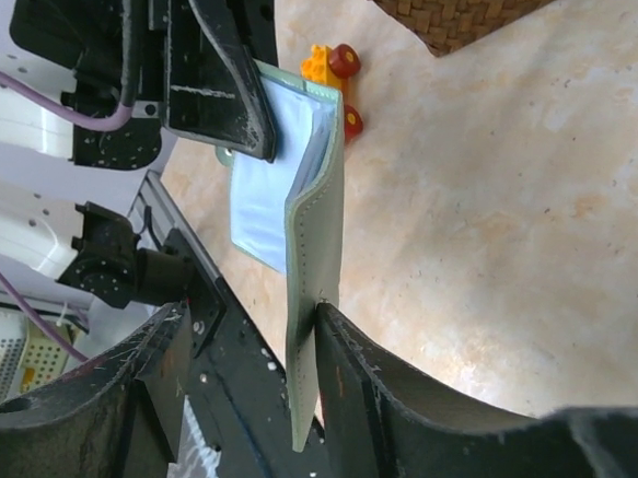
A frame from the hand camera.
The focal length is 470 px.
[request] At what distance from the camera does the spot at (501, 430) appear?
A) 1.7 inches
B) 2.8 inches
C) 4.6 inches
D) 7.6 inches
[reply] A) 1.7 inches
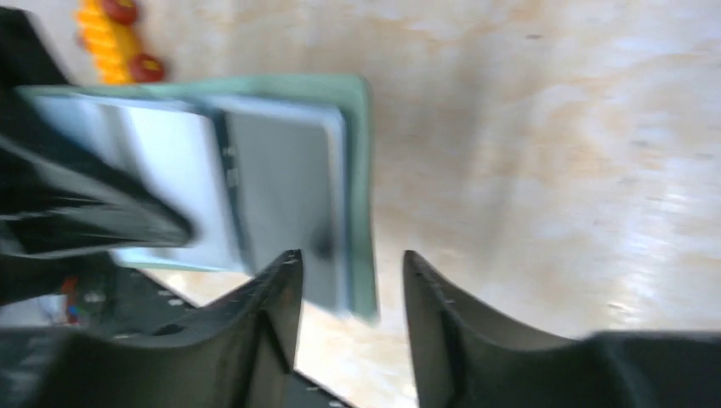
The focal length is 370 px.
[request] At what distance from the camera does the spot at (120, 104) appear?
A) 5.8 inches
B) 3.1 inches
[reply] A) 5.8 inches
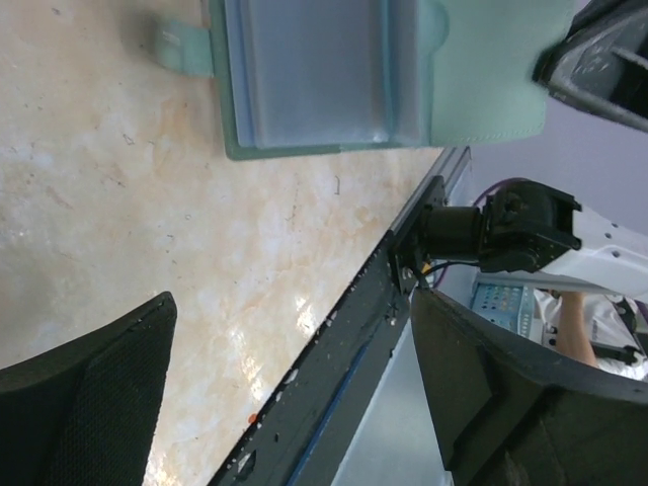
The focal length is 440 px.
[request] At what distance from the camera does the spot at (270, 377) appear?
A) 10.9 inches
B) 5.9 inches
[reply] A) 10.9 inches
